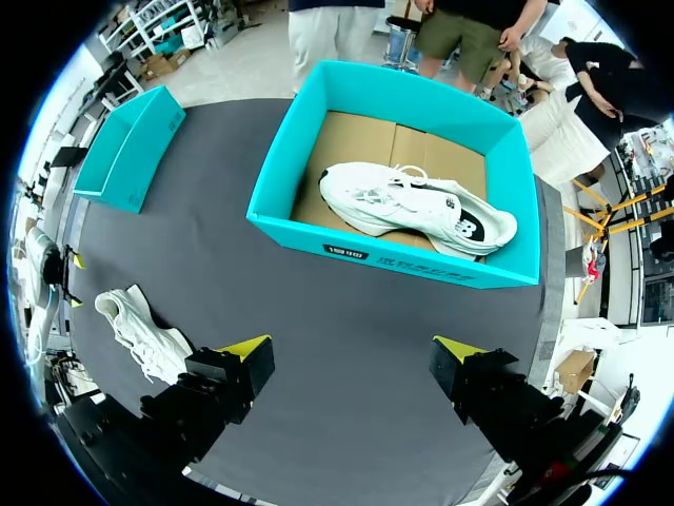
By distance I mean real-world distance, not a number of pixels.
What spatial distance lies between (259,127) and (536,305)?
0.713 metres

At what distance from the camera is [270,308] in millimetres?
332

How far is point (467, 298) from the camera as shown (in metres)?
0.351

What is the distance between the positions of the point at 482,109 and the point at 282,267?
0.442 m

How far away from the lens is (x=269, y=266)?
340 mm

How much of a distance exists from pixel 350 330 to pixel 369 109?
405 millimetres

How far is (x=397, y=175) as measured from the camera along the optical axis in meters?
0.277

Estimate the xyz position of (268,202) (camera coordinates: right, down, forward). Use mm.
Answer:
(-101, -67, 242)

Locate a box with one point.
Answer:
(300, 234)

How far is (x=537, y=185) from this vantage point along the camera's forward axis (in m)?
0.395

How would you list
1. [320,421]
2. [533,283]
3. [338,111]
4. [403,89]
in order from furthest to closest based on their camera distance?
[338,111]
[320,421]
[403,89]
[533,283]

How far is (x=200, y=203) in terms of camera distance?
1.140 feet

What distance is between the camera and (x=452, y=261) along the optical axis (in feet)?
0.708

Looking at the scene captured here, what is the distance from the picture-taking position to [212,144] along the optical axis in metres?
0.366

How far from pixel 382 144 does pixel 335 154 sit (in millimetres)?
92

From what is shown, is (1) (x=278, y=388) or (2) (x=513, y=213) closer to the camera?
(2) (x=513, y=213)

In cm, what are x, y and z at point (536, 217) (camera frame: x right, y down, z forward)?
(26.4, -6.0, 23.5)

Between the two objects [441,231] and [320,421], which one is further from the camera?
[320,421]
